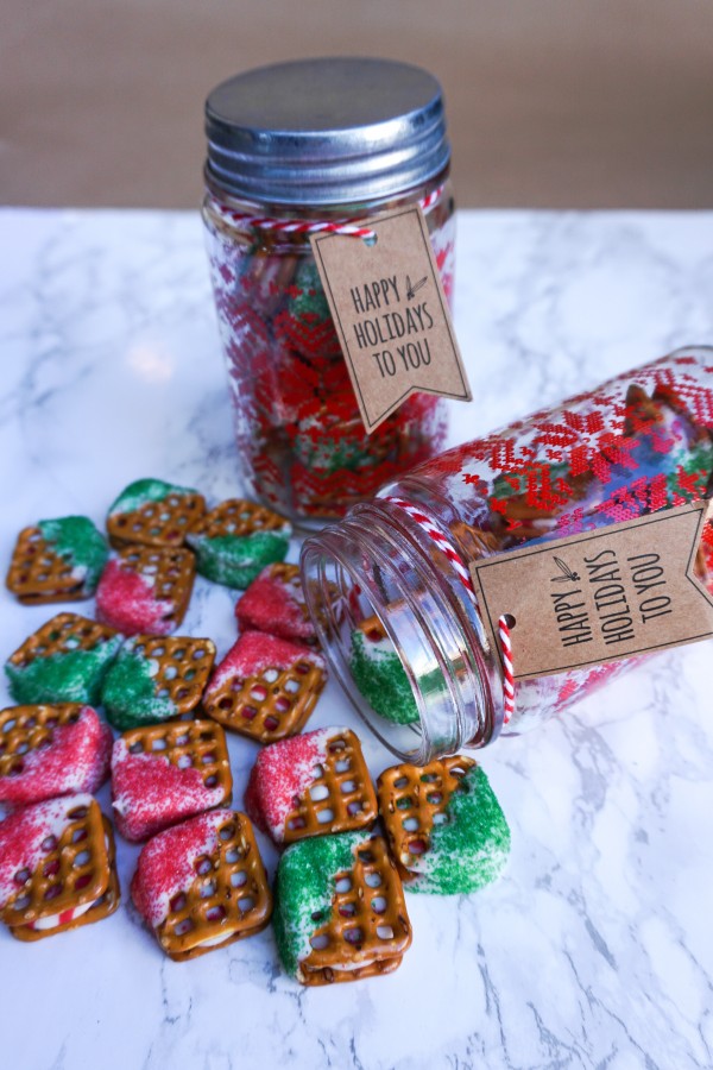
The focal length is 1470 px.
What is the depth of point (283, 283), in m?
0.412
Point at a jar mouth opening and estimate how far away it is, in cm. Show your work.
Location: (392, 639)
Edge pixels: (335, 527), (452, 753)
Size in pixels = sqrt((452 - 335)**2 + (753 - 527)**2) = 254 px
Actual size ~ 6.8 cm
Depth = focal length * actual size / size in pixels = 1470 * 6.8 / 254 = 39.4 cm
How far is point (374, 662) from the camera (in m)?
0.414
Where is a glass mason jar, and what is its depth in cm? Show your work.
Location: (275, 276)
Edge pixels: (303, 526), (325, 62)
Size in pixels = sqrt((325 - 303)**2 + (526 - 62)**2) = 465 px
Actual size ~ 13.2 cm
Depth = focal length * actual size / size in pixels = 1470 * 13.2 / 465 = 41.7 cm
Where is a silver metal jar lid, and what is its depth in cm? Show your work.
Location: (325, 131)
Edge pixels: (208, 138), (443, 124)
Size in pixels = sqrt((443 - 208)**2 + (138 - 124)**2) = 235 px
Actual size ~ 6.4 cm
Depth = focal length * actual size / size in pixels = 1470 * 6.4 / 235 = 40.0 cm
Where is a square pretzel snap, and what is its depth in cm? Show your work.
Location: (340, 910)
Edge pixels: (338, 835), (342, 980)
Size in pixels = sqrt((342 - 338)**2 + (980 - 835)**2) = 145 px
Actual size ~ 3.6 cm
Depth = focal length * actual size / size in pixels = 1470 * 3.6 / 145 = 36.5 cm
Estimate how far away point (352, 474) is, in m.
0.453
